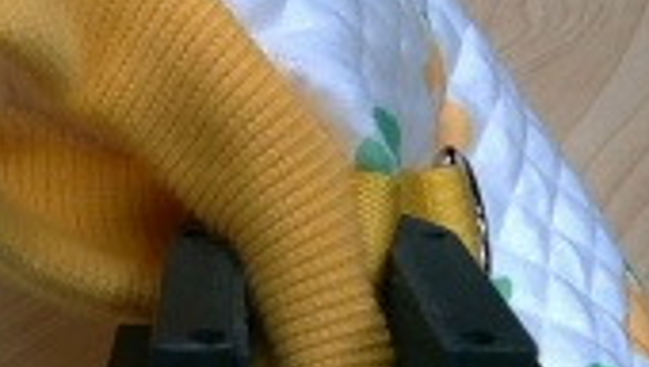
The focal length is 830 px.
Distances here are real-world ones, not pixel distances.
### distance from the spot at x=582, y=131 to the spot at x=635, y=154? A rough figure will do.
0.02 meters.

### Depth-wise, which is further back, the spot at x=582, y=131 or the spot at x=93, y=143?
The spot at x=582, y=131.

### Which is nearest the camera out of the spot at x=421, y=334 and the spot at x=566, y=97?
The spot at x=421, y=334.

